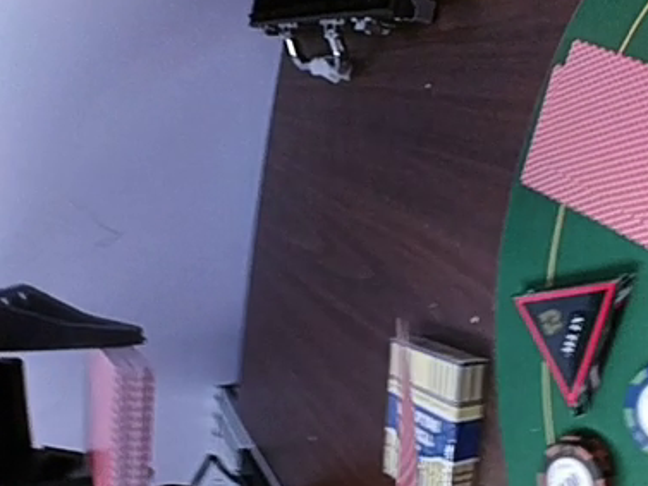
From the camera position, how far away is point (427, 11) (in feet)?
1.16

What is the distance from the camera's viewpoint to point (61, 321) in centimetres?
23.5

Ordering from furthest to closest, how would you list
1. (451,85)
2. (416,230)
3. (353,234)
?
(353,234), (416,230), (451,85)

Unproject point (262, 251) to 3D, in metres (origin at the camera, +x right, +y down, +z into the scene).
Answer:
(-0.066, 0.009, 0.620)

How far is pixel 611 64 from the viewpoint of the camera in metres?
0.23

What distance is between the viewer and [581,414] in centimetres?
24.0

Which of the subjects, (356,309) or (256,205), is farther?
(256,205)

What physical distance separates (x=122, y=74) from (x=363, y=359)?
0.40m

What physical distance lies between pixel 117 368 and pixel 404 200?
0.23m

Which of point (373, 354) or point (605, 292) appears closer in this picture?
point (605, 292)

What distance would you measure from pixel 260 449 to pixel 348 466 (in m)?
0.21

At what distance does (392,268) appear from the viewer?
1.289 feet

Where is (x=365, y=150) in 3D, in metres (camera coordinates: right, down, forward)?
(0.030, -0.069, 0.430)

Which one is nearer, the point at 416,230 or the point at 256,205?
the point at 416,230

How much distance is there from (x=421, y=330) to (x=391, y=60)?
19.2 cm

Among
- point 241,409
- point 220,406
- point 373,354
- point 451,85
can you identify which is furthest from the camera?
point 220,406

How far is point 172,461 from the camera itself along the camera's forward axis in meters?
0.76

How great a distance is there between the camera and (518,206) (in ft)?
0.94

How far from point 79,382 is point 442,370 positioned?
0.53m

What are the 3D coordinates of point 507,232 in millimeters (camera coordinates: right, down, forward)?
(95, -6, 291)

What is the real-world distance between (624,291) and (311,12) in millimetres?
337

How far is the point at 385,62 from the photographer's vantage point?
0.41 metres

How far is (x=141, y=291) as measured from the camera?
26.48 inches
